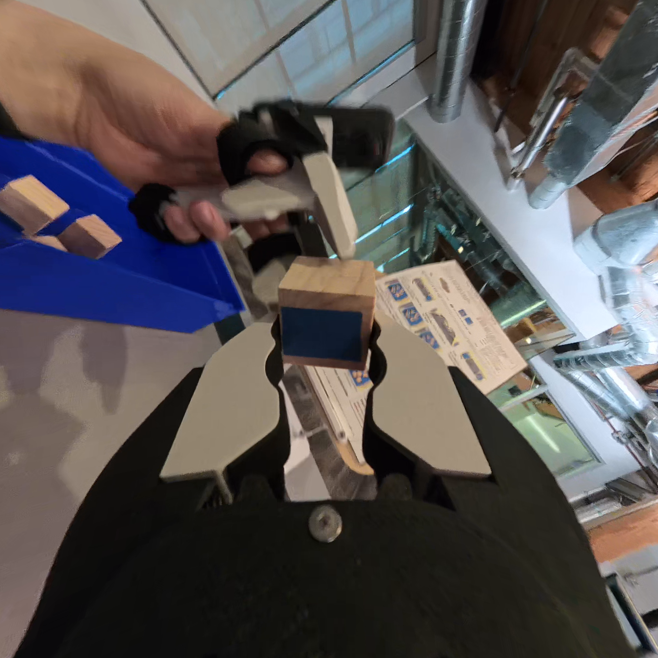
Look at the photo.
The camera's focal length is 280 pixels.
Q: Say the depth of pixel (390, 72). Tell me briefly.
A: Roughly 2.97 m.
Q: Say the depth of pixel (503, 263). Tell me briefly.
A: Roughly 3.43 m.
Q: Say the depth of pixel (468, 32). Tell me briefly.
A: Roughly 2.21 m.
